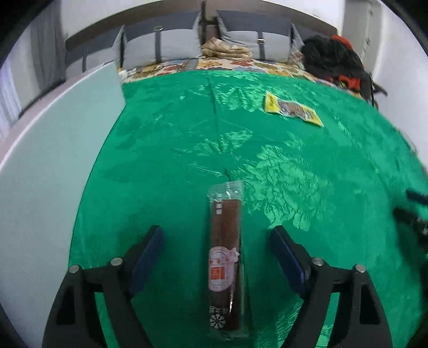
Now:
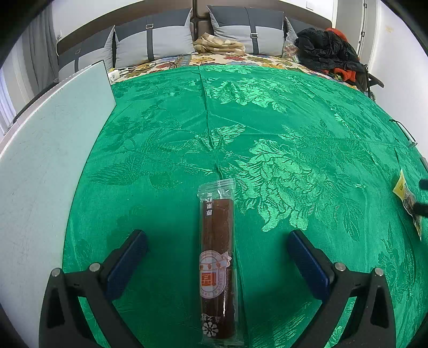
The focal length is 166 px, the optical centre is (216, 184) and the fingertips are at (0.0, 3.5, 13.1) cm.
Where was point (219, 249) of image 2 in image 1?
[228, 245]
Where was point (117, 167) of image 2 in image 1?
[128, 166]
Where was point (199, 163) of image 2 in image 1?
[209, 165]
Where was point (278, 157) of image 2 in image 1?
[284, 163]
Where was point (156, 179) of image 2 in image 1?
[167, 179]
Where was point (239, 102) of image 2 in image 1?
[247, 108]
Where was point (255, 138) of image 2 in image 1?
[262, 144]
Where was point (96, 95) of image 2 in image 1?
[107, 95]
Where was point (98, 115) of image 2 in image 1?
[108, 114]
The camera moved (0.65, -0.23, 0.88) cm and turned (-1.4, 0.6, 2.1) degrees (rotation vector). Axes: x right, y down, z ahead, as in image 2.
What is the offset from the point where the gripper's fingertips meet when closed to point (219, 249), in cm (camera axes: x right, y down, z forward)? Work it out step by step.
Same point in image 1: (228, 245)
Lens distortion: small
With the camera's turn undone = (228, 245) rotated by (1.4, -0.6, -2.1) degrees = (228, 240)
Disparity in x = 228 - 219 = 9 px, too small to triangulate
Depth by eye: about 9.6 cm
Right of the camera: about 0.2 cm
Down from the camera: about 4.0 cm
Offset = (right, down, depth) - fingertips = (0.2, 4.0, 9.6) - (0.0, 3.5, 13.1) = (0.2, 0.5, -3.5) cm
Between the fingers? maybe
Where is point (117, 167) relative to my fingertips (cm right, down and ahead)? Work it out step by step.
Same point in image 1: (128, 166)
Lens distortion: too large to triangulate
Depth by eye: about 15.3 cm
Right of the camera: about -10.6 cm
Down from the camera: about -1.8 cm
Offset = (right, down, depth) - fingertips = (-10.6, -1.8, 15.3) - (0.0, 3.5, 13.1) = (-10.6, -5.3, 2.2) cm
Between the fingers? no
